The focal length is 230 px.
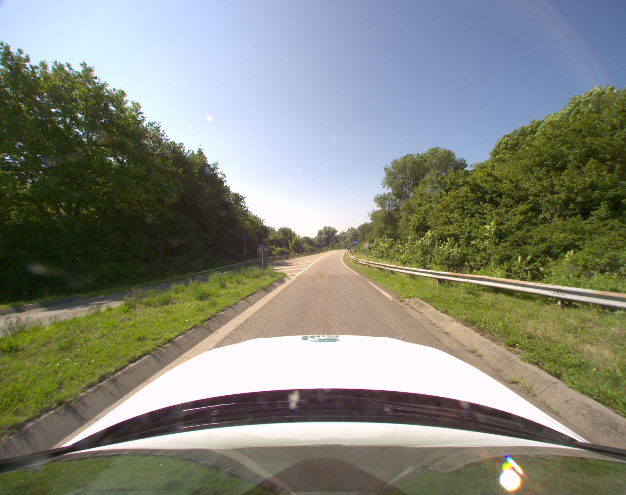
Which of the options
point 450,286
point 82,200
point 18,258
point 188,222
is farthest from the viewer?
point 188,222

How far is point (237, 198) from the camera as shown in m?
28.6

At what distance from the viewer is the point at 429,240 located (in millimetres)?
15301

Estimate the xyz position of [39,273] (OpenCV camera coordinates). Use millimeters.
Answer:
(-13356, 1309, 11251)

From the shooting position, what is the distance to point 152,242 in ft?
67.0

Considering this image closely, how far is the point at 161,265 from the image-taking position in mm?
18131

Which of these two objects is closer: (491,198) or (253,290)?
(253,290)

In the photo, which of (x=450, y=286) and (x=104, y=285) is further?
(x=104, y=285)

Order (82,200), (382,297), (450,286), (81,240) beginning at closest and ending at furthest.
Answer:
1. (382,297)
2. (450,286)
3. (82,200)
4. (81,240)

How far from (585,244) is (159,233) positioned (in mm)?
26254

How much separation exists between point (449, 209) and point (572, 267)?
9342mm

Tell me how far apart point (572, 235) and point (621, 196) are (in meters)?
2.54

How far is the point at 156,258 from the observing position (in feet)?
64.3

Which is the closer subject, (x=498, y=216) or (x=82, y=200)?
(x=498, y=216)

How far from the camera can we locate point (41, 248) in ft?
39.1

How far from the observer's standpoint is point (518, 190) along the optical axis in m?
12.5

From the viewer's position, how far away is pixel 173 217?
20.2m

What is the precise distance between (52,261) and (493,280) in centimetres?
2016

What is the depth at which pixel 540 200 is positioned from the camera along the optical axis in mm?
10888

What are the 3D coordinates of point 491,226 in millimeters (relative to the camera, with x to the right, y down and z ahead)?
(7652, -845, 10308)

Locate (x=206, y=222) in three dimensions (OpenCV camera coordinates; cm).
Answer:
(-1175, -249, 2478)

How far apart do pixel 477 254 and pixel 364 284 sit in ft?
26.2

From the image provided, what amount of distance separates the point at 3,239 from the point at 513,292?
66.5 ft
